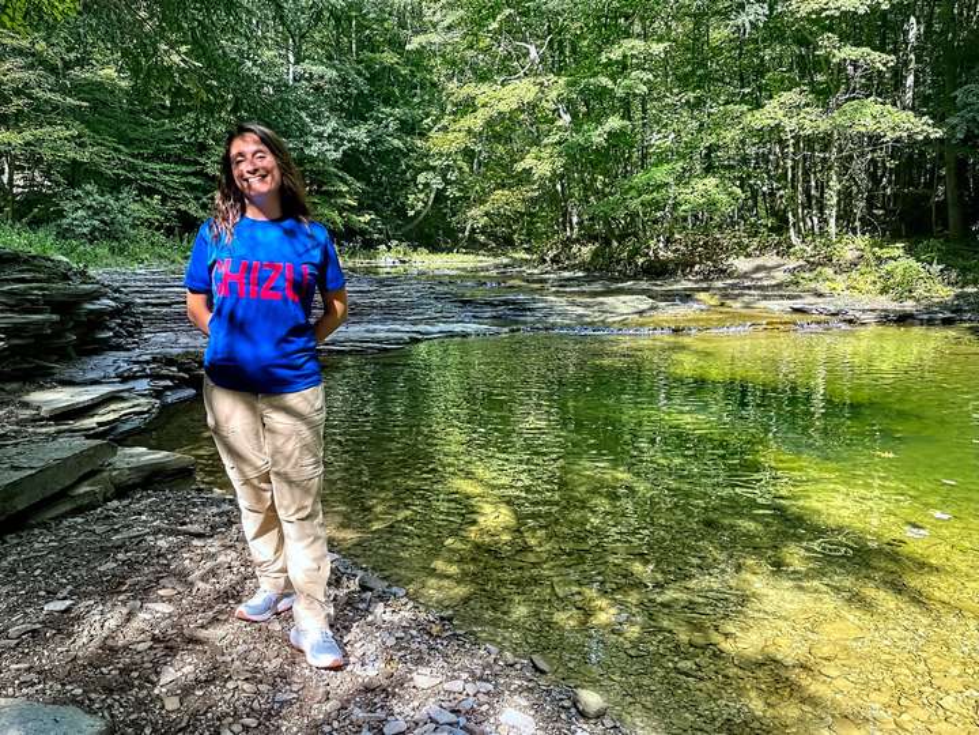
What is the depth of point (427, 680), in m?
2.441
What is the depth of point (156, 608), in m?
2.755
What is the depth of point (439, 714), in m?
2.240
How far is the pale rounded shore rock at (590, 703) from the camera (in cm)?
247.0
